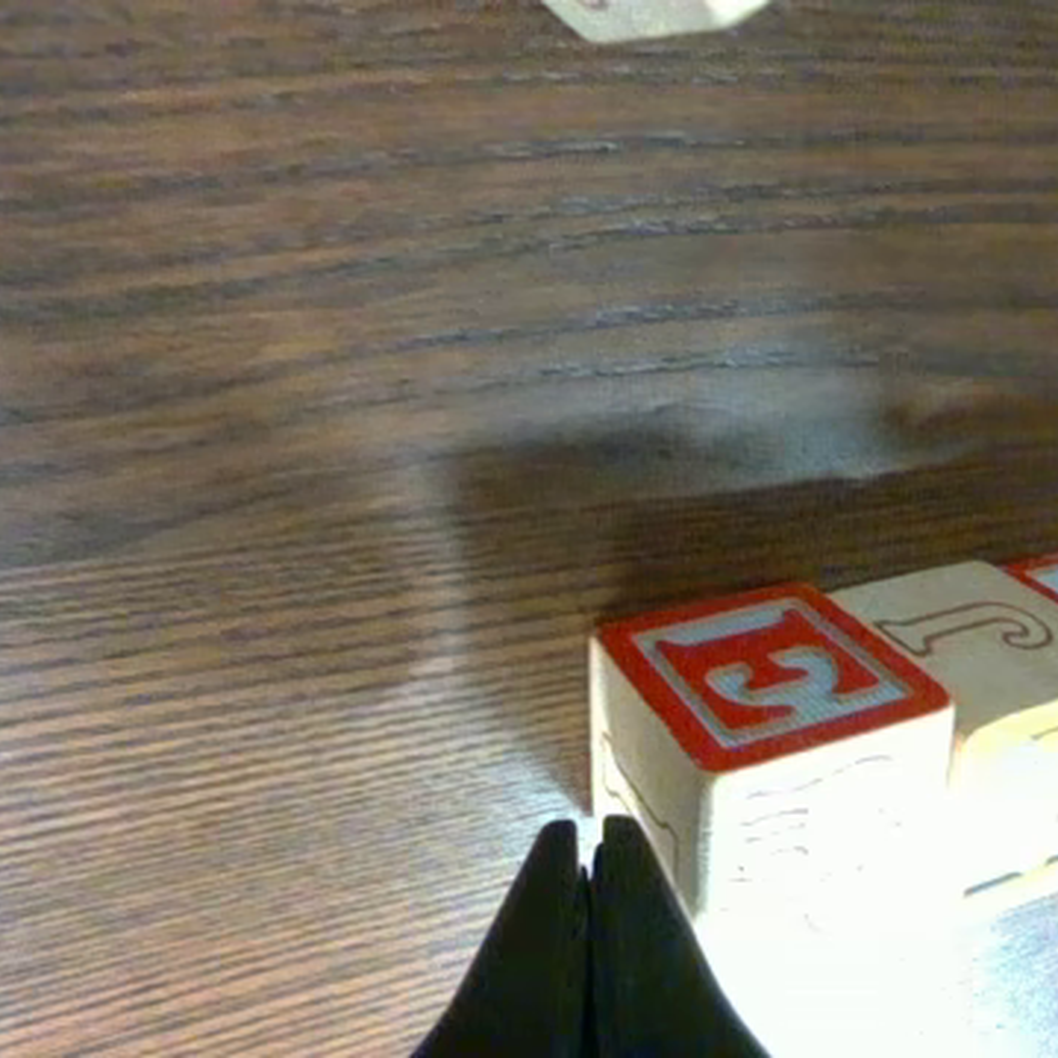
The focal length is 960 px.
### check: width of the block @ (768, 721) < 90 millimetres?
yes

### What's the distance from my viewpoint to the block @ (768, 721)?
approximately 96 millimetres

